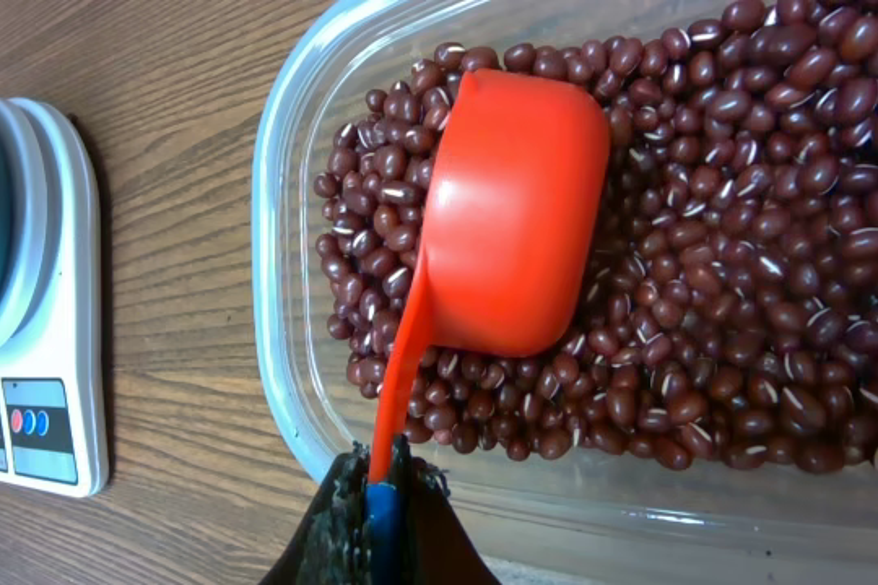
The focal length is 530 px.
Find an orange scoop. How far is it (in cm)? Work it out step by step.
Location: (524, 145)
Edge pixels: (416, 270), (575, 307)
Size in the image = sqrt((575 - 416)^2 + (307 - 270)^2) = 163 px
Real size: about 3.3 cm
Depth = focal length * real size / size in the image = 530 * 3.3 / 163 = 10.7 cm
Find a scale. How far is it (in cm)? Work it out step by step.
Location: (21, 382)
Edge pixels: (13, 100), (27, 486)
Size in the image = sqrt((27 - 13)^2 + (486 - 100)^2) = 386 px
Real size: about 21.1 cm
Depth = focal length * real size / size in the image = 530 * 21.1 / 386 = 29.0 cm
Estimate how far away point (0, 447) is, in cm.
30.5
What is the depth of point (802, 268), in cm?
10.6
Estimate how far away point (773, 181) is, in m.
0.111
